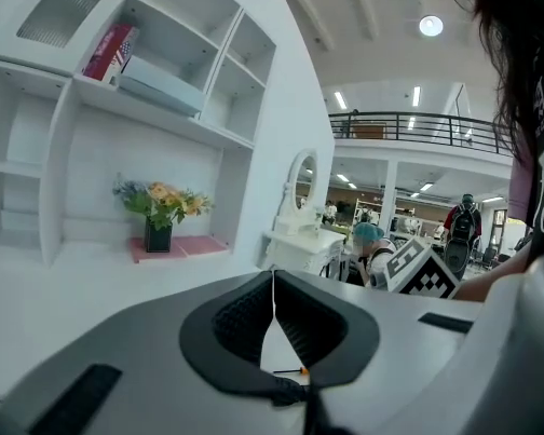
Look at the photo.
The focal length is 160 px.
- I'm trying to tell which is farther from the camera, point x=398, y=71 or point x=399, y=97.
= point x=399, y=97
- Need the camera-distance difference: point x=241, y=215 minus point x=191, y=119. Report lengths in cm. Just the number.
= 30.4
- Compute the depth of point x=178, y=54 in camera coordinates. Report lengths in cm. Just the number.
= 41.1
